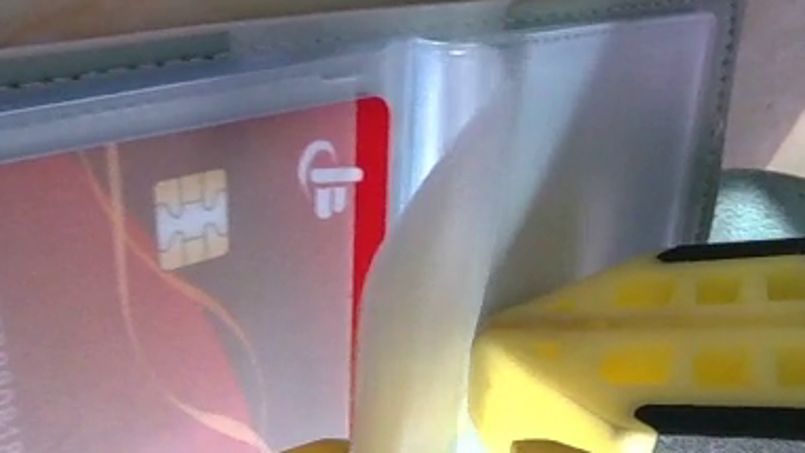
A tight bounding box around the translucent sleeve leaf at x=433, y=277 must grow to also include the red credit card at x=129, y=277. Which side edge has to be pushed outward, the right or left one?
left
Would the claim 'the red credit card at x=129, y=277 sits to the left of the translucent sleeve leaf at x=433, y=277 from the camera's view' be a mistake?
no
